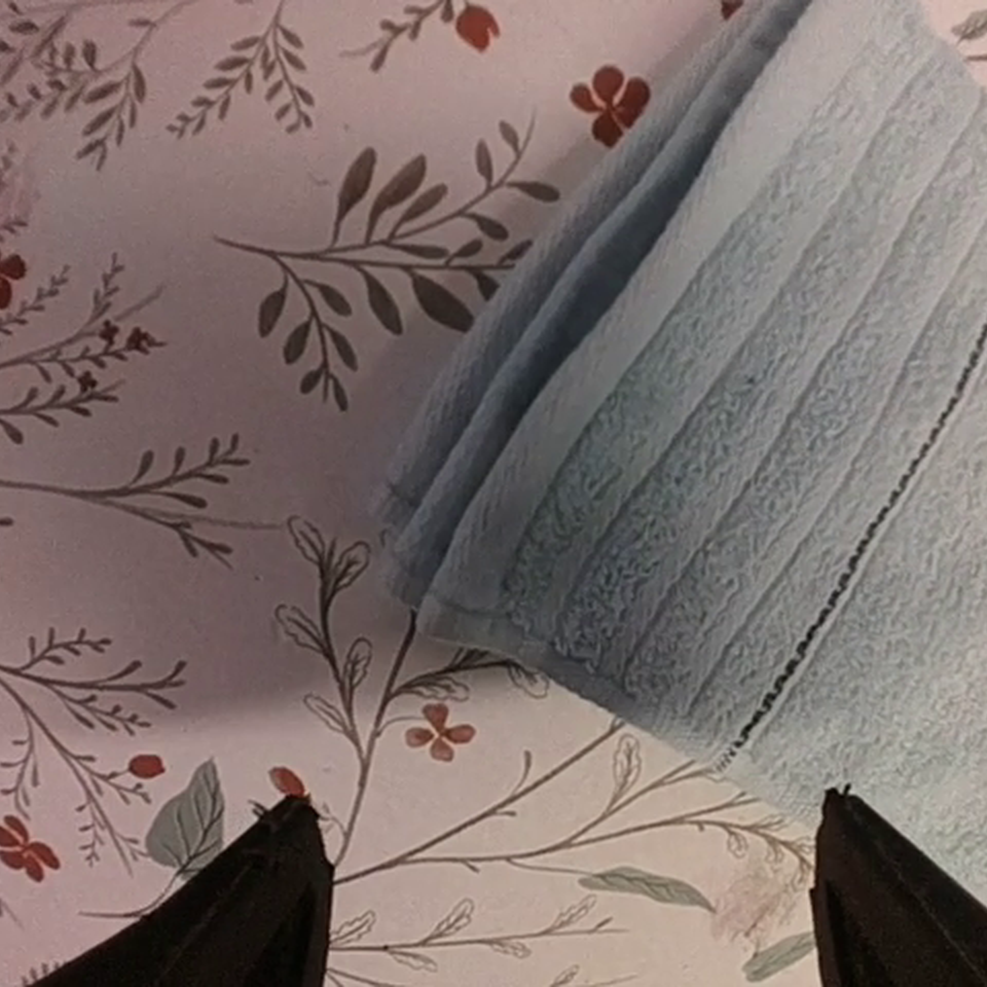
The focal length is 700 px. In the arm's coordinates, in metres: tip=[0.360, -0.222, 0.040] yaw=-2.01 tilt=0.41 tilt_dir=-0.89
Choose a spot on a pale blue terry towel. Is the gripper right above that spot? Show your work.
Pale blue terry towel: pixel (829, 453)
Spot straight below the gripper: (537, 735)
Offset right in the picture: about 0.059 m
Offset up in the picture: about 0.054 m
Picture right, in the arm's axes = (cos(yaw), sin(yaw)) = (cos(-2.01), sin(-2.01)) = (-0.425, -0.905)
Picture up, in the arm's axes = (-sin(yaw), cos(yaw)) = (0.905, -0.425)
Move = offset right * picture right + offset up * picture up = 0.059 * (-0.425, -0.905) + 0.054 * (0.905, -0.425) = (0.024, -0.076) m
Target = tip + move = (0.360, -0.222) + (0.024, -0.076) = (0.384, -0.298) m
Length of the move = sqrt(0.024^2 + (-0.076)^2) = 0.080 m
Lined up (within 0.02 m)? 0.080 >= 0.02, so no
